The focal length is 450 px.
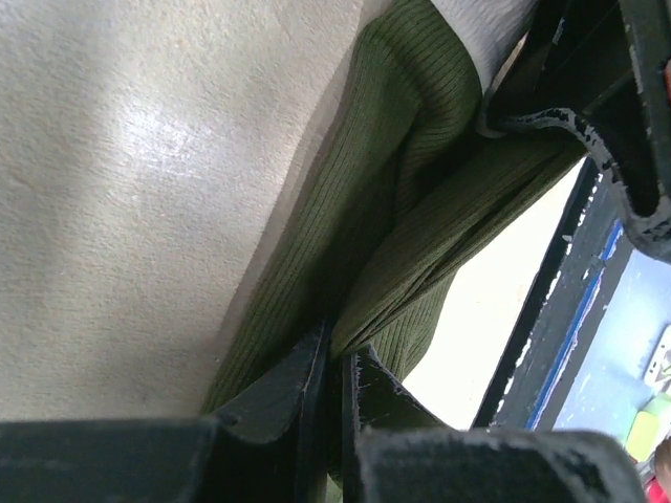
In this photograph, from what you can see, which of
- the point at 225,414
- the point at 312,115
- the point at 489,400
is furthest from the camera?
the point at 489,400

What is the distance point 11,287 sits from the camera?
0.093 m

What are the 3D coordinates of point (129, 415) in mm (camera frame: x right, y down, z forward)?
(-53, 42, 119)

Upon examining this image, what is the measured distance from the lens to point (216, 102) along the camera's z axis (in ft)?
0.348

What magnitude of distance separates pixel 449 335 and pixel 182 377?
0.130 meters

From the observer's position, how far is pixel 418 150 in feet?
0.464

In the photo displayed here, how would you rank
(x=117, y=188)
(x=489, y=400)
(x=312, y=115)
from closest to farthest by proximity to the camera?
1. (x=117, y=188)
2. (x=312, y=115)
3. (x=489, y=400)

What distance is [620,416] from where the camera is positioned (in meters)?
0.529

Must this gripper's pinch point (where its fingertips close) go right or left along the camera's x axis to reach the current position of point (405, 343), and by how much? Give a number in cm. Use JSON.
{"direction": "right", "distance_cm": 2.5}

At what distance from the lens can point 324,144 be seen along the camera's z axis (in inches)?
5.08

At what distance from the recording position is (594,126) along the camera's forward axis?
7.9 centimetres

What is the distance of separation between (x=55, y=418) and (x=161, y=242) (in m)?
0.047

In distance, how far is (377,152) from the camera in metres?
0.136

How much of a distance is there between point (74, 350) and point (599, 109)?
12.1 centimetres

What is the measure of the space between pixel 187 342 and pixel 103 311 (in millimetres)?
24

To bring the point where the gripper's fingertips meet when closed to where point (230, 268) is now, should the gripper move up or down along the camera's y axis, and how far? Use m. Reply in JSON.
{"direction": "up", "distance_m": 0.021}

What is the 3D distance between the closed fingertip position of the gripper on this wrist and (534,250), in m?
0.146

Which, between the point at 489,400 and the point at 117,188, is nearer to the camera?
the point at 117,188

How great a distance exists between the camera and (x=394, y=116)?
0.135m

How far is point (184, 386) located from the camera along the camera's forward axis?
0.414 ft

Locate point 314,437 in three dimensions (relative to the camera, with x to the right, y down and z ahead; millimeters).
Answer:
(-4, 38, 92)

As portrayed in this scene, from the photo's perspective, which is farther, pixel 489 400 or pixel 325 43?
pixel 489 400

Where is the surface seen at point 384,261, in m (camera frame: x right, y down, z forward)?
(0.015, 0.003, 0.136)

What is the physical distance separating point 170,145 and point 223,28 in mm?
28

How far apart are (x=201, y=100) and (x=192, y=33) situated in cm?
1.4

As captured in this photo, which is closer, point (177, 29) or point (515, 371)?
point (177, 29)

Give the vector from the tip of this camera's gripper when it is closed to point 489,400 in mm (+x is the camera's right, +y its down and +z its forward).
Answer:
(93, 67, 124)
